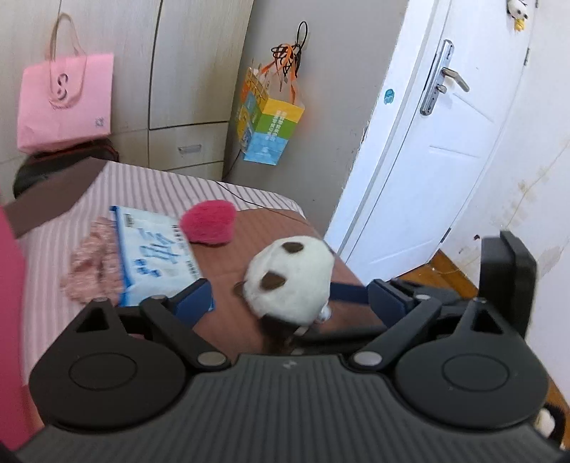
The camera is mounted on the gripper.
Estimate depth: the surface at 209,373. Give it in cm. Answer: approximately 5.5 centimetres
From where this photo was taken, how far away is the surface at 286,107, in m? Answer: approximately 0.628 metres
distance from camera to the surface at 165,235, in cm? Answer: approximately 25.0 centimetres
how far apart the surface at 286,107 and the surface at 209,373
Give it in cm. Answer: approximately 65.7 centimetres
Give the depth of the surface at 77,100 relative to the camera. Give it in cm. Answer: approximately 51.2 centimetres
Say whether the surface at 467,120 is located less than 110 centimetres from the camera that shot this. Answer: yes
